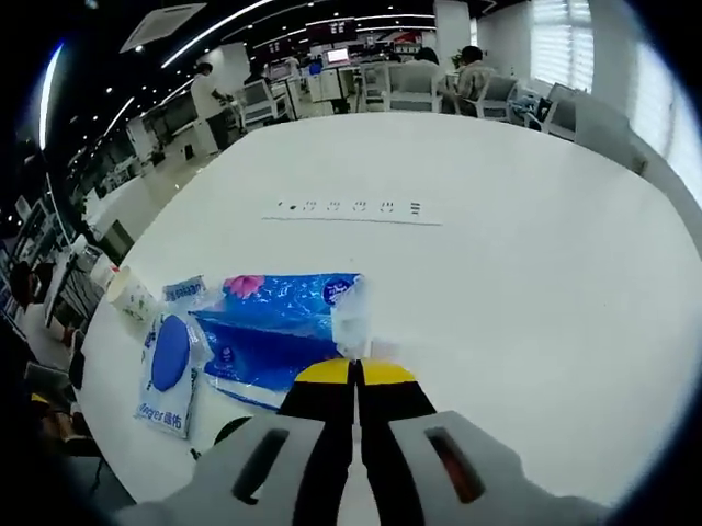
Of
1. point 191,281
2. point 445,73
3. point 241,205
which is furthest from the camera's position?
point 445,73

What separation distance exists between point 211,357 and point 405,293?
0.198 m

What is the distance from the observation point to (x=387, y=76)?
1.542m

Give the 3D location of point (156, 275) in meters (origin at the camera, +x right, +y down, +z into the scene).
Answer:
(-0.387, 0.033, 0.328)

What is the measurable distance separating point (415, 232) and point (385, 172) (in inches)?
6.76

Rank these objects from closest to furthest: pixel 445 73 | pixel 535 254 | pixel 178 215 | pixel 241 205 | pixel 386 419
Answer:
pixel 386 419 → pixel 535 254 → pixel 241 205 → pixel 178 215 → pixel 445 73

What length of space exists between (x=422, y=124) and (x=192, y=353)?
0.757 metres

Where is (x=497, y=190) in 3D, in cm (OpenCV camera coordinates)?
(25.0, -12.1, 33.9)

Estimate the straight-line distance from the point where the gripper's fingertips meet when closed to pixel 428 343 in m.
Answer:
0.096

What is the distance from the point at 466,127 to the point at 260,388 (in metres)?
0.767

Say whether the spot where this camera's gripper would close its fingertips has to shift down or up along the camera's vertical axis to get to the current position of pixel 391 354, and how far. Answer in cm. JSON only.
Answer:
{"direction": "down", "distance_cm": 3.3}

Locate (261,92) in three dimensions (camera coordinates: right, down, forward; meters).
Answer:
(-1.029, -1.838, 1.921)

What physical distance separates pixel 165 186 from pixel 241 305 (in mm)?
4385

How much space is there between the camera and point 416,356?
19.5cm

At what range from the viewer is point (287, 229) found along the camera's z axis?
0.340 m

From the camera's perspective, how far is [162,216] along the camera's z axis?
0.491m

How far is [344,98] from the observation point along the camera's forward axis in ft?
10.160

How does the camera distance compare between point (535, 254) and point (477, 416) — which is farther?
point (535, 254)

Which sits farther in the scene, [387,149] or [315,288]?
[387,149]

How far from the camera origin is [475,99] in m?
1.548

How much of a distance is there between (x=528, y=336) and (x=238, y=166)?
74.3 centimetres

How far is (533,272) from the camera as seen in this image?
0.226 meters

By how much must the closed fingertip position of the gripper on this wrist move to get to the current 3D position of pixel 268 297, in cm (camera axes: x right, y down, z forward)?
(-6.9, -2.9, 1.9)

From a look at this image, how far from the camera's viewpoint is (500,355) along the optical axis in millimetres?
176

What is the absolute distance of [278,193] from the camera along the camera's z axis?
0.419 m

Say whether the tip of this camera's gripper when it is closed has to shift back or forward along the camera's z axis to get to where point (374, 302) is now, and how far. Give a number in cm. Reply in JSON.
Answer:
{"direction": "forward", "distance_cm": 11.1}

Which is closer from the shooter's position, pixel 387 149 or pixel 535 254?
pixel 535 254
